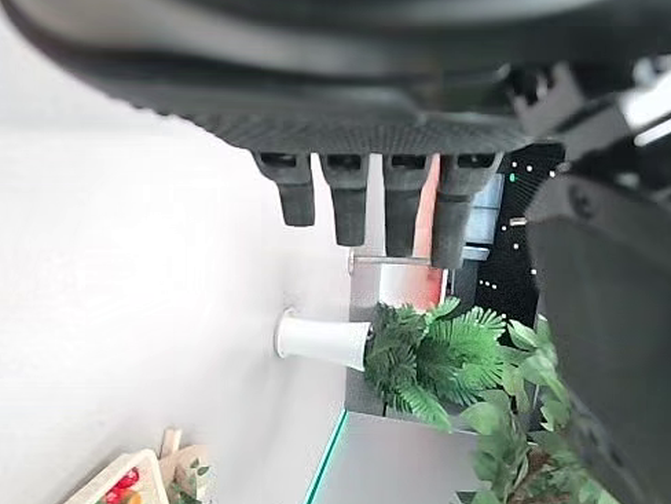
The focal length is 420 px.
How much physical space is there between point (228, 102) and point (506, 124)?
0.044m

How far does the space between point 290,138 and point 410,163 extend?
4.3cm

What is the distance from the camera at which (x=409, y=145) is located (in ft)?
0.283

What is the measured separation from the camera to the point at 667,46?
4.9 centimetres

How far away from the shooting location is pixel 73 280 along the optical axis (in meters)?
0.858

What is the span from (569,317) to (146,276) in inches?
43.50

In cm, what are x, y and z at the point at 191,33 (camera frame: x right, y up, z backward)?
(-1.8, 2.7, -5.7)

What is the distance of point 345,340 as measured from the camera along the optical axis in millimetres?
1812

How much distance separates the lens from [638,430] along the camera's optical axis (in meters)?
0.066

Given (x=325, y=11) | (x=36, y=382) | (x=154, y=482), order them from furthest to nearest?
(x=154, y=482) > (x=36, y=382) > (x=325, y=11)

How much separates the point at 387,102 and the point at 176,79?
0.030 metres

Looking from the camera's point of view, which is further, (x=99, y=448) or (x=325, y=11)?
(x=99, y=448)

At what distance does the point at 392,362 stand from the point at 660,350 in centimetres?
166.3

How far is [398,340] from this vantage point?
167.5 cm

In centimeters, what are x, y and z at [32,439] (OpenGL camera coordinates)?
(-55.2, -34.5, -79.1)

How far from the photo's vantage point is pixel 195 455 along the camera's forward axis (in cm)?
130.7

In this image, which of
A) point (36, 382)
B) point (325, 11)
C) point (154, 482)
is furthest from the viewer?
point (154, 482)

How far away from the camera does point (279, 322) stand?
6.261 ft

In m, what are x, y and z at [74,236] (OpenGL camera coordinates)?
(-0.497, 0.028, -0.856)

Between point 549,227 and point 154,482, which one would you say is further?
point 154,482

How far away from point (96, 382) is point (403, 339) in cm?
106.7

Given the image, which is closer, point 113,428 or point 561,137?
point 561,137

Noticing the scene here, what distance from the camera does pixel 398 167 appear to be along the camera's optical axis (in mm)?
121
